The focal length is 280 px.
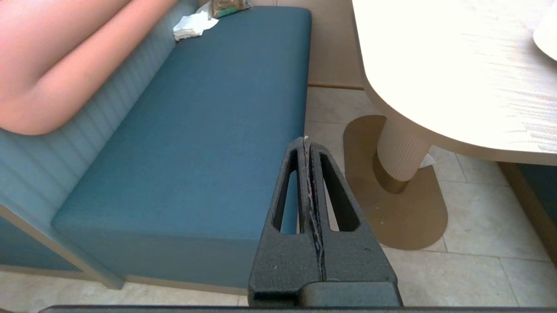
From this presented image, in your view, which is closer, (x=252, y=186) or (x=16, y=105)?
(x=16, y=105)

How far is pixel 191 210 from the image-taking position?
58.3cm

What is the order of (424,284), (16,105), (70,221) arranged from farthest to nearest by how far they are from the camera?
(424,284), (70,221), (16,105)

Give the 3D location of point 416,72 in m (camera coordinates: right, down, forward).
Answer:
(0.208, -0.132, 0.434)

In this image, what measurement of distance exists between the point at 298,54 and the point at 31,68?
0.778 metres

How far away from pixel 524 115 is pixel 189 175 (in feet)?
1.970

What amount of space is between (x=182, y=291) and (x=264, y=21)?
1.084 metres

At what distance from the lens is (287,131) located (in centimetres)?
75.1

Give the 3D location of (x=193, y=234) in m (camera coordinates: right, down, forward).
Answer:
(-0.168, 0.148, 0.551)

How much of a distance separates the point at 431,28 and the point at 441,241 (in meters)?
0.871

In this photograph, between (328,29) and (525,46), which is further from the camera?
(328,29)

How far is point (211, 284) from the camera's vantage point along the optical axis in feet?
2.680

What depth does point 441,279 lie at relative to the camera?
101.4cm

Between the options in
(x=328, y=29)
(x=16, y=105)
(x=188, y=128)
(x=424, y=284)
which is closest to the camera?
(x=16, y=105)

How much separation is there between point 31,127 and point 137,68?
0.435m

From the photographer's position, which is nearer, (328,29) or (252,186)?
(252,186)

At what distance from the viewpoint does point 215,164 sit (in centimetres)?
66.8

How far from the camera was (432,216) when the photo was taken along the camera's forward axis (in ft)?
3.733

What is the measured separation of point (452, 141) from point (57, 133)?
2.307 feet

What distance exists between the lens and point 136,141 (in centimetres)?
72.0

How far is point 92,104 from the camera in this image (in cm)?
67.6

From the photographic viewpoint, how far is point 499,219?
1.159 meters

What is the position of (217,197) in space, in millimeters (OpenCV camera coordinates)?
(-133, 82, 605)
